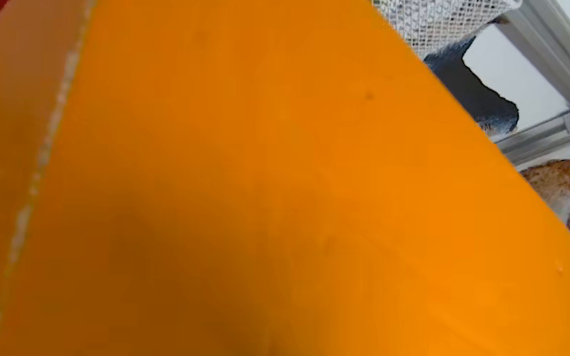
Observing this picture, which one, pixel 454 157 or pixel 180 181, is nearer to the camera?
pixel 180 181

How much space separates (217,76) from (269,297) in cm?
4.0

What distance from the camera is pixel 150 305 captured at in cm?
7.5

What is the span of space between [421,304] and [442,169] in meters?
0.04

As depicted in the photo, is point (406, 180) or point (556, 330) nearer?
point (406, 180)

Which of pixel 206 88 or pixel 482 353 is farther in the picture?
pixel 482 353

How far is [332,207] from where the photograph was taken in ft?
0.36

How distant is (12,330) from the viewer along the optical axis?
5.8 centimetres

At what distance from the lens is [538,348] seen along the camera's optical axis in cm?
18.7

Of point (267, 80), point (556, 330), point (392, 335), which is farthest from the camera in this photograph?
point (556, 330)

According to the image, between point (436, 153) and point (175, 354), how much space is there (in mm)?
95

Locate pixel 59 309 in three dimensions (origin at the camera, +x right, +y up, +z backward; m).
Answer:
(-0.033, -0.018, -0.063)

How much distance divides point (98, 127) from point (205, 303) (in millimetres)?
34

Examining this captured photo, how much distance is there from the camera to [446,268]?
145 millimetres

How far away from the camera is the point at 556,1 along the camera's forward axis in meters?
0.57

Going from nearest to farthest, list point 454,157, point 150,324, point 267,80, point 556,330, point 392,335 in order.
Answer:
point 150,324 < point 267,80 < point 392,335 < point 454,157 < point 556,330

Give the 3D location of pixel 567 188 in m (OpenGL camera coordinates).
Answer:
(0.357, -0.021, -0.781)

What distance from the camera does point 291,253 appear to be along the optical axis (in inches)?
3.92

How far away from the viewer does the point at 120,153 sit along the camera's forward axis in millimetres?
74

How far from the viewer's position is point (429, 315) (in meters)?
0.14

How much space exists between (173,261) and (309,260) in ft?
0.11

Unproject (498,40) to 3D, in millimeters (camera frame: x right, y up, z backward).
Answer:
(219, 136, -640)
